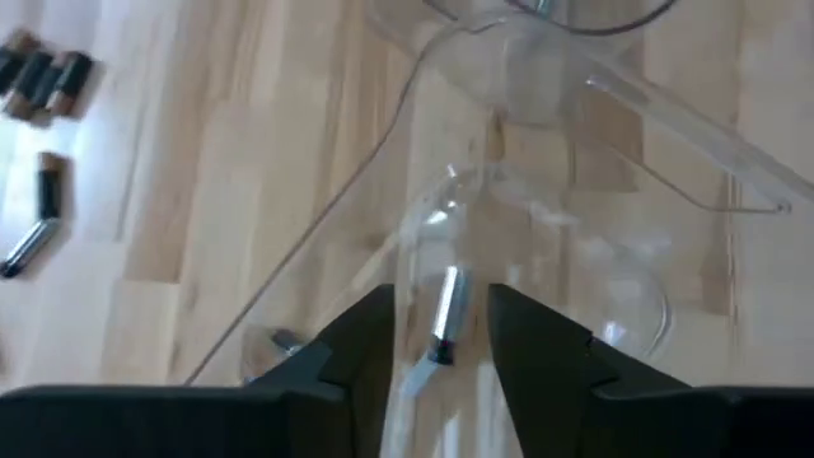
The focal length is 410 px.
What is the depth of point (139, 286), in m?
0.245
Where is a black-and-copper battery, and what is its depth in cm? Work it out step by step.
Pixel: (71, 82)
Edge pixels: (57, 115), (83, 54)
Apparent size = √((83 − 57)² + (115 − 54)²) = 66 px
Real size ≈ 4.3 cm
Distance = focal length × real size ÷ apparent size = 410 × 4.3 ÷ 66 = 26.7 cm
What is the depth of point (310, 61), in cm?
24.8
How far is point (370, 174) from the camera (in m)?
0.235
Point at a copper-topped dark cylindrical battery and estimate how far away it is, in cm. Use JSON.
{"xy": [20, 110], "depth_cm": 26.8}
